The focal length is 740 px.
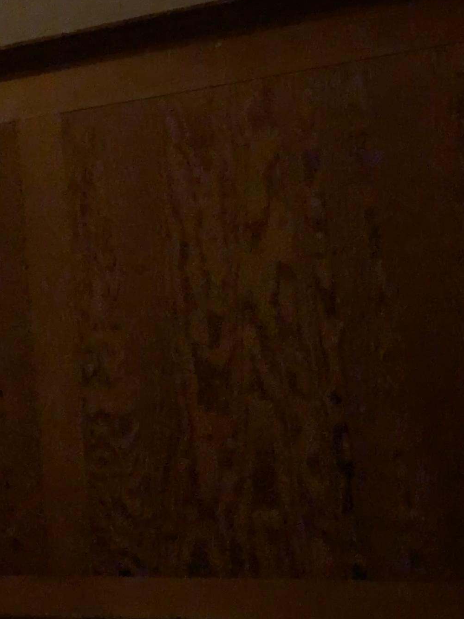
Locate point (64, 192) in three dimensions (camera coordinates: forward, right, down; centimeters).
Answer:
(181, -40, -28)

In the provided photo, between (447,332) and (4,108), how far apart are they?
1190 mm

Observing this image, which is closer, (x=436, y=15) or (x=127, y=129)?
(x=436, y=15)

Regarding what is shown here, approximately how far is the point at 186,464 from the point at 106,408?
0.78 feet

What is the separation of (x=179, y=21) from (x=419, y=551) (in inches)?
50.7

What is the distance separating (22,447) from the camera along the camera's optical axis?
1826 millimetres

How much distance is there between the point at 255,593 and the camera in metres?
1.63

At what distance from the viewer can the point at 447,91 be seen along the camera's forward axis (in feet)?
5.06

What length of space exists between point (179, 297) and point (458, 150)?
68cm

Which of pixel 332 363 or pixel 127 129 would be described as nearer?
pixel 332 363

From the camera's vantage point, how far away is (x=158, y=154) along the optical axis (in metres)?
1.74

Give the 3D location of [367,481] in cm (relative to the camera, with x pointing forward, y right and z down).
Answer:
(157, 29, 37)

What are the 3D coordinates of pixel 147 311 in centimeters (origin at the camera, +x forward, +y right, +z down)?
(174, -20, 0)

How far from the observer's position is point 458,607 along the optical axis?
1496 mm

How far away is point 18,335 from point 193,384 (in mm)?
467

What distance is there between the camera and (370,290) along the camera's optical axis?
1.58 meters

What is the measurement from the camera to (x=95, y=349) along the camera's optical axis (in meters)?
1.78

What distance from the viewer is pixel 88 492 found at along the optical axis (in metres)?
1.77

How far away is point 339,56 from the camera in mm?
1619

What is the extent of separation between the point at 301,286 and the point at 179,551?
2.20 ft
